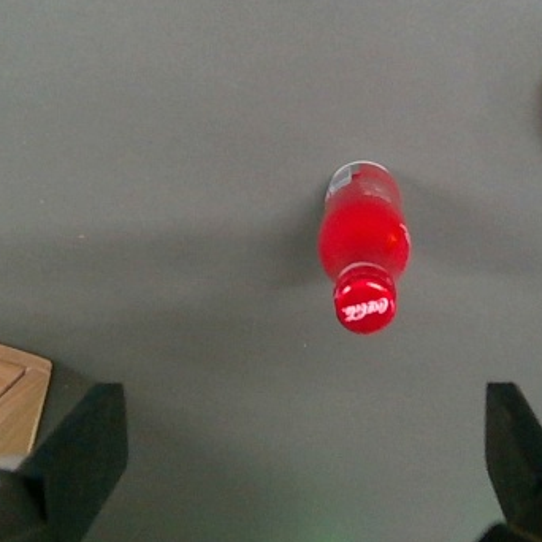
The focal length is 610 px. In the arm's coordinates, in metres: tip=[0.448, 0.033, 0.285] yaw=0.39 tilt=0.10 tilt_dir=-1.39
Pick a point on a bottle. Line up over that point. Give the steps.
Bottle: at (363, 235)
Going straight down, the gripper lands at: (333, 166)
Error right in the image ≈ 0.019 m
Error up in the image ≈ -0.011 m
Image right, in the arm's axes = (cos(yaw), sin(yaw)) = (cos(0.39), sin(0.39)) = (0.925, 0.380)
Image up, in the arm's axes = (-sin(yaw), cos(yaw)) = (-0.380, 0.925)
Move = error right × image right + error up × image up = 0.019 × (0.925, 0.380) + (-0.011) × (-0.380, 0.925) = (0.022, -0.003) m
Goal = tip + move = (0.448, 0.033) + (0.022, -0.003) = (0.470, 0.030) m
Distance to move = √(0.022² + (-0.003)²) = 0.022 m
Lined up to begin with (within 0.02 m)? 0.022 ≥ 0.02, so no
